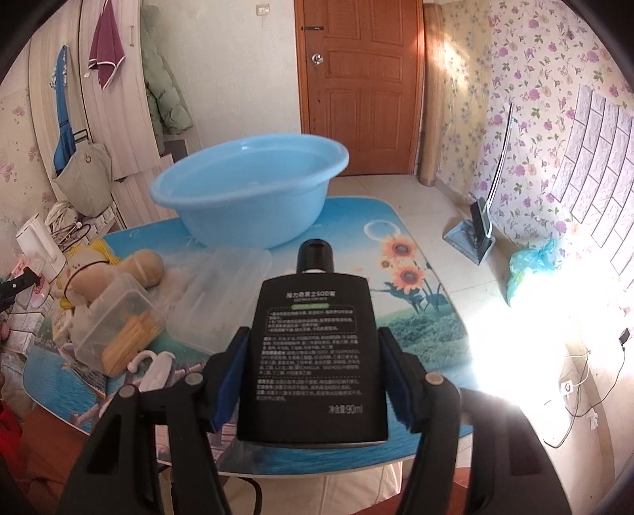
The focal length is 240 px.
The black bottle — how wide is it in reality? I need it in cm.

5.7 centimeters

